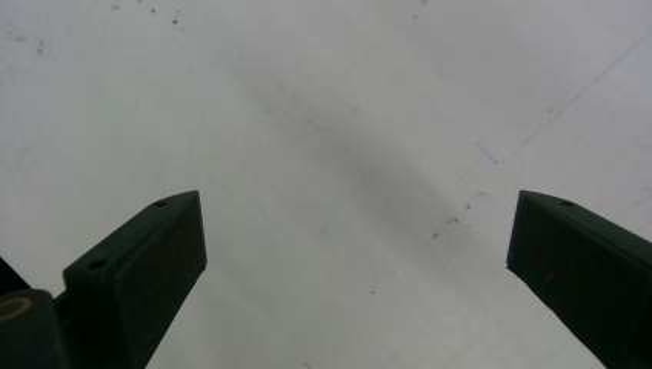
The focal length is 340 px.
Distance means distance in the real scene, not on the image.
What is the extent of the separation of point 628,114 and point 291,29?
15.8 cm

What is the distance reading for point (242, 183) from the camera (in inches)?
7.05

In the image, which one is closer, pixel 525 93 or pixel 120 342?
pixel 120 342

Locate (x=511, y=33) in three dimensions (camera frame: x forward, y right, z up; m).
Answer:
(0.149, 0.084, 0.068)

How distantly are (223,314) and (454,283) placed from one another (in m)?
0.129

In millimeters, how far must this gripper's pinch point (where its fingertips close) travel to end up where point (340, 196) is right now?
60

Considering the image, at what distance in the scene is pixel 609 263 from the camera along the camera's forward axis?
2.51 inches

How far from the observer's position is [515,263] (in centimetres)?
9.4

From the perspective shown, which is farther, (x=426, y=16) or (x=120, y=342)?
(x=426, y=16)

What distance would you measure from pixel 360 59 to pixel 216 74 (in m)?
0.074

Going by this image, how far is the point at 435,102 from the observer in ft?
0.520

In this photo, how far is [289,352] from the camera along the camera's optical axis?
0.190 meters

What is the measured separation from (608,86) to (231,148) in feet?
0.588

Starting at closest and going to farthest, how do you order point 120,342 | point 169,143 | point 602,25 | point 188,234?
point 120,342 < point 188,234 < point 602,25 < point 169,143

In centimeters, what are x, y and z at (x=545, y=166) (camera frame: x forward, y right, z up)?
(15.6, 10.3, 0.8)

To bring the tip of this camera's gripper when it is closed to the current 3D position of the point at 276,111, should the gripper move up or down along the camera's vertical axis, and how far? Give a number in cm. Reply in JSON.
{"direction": "up", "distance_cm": 4.4}

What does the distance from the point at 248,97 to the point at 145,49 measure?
62mm

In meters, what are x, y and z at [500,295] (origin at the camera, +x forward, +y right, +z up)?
(0.168, 0.088, -0.057)

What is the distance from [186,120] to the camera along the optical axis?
17.9 centimetres

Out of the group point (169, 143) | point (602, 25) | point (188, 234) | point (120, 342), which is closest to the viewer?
point (120, 342)

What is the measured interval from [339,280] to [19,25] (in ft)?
0.739

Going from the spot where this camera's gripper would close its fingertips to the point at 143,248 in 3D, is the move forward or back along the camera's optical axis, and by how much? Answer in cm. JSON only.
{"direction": "back", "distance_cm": 4.6}

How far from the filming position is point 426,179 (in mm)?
165

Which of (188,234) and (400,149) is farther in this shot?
(400,149)

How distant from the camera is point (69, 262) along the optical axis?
0.669 feet

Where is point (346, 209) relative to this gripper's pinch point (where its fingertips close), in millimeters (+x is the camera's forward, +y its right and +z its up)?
(61, 2, -7)

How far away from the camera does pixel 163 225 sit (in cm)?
7.5
